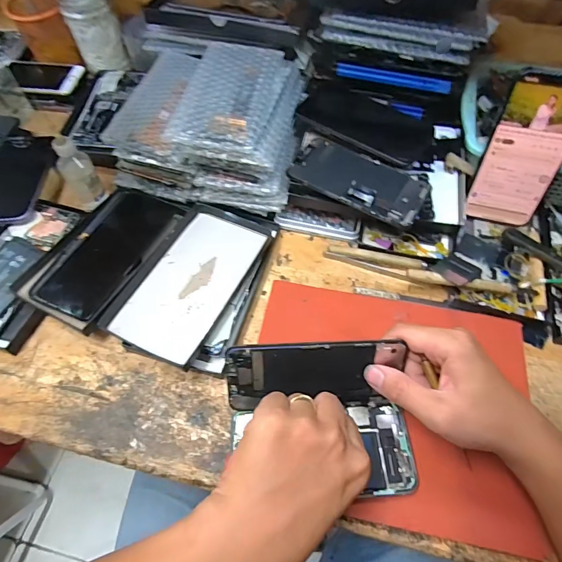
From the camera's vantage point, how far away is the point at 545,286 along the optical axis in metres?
0.401

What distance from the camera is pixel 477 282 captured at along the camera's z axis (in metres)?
0.398

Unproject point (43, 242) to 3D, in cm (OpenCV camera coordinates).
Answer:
(-26.8, -4.4, 44.2)

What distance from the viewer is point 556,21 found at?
0.455 metres

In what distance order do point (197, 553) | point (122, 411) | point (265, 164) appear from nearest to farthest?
point (197, 553), point (122, 411), point (265, 164)

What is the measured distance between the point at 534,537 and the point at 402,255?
272 mm

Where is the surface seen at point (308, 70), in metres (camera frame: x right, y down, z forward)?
(0.038, -0.288, 0.537)

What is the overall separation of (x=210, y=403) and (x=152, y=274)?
14.7 cm

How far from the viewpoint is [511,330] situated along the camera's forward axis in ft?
1.273

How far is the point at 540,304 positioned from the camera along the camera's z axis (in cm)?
39.6

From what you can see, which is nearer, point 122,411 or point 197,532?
point 197,532

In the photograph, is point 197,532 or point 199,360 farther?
point 199,360

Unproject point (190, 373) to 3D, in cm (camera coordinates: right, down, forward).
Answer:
(-8.7, 8.9, 37.5)

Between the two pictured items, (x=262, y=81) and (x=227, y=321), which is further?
(x=262, y=81)

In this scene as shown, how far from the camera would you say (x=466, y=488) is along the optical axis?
1.040 feet

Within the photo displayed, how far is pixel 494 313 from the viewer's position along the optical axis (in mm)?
396

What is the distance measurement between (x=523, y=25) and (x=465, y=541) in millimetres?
548

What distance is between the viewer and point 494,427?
27.6 cm

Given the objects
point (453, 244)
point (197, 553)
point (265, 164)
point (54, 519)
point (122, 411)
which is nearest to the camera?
point (197, 553)

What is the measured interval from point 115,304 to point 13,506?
0.851m

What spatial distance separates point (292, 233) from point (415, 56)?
0.250 m

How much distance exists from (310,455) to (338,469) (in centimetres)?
2.0

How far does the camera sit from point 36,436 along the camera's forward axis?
0.345 metres
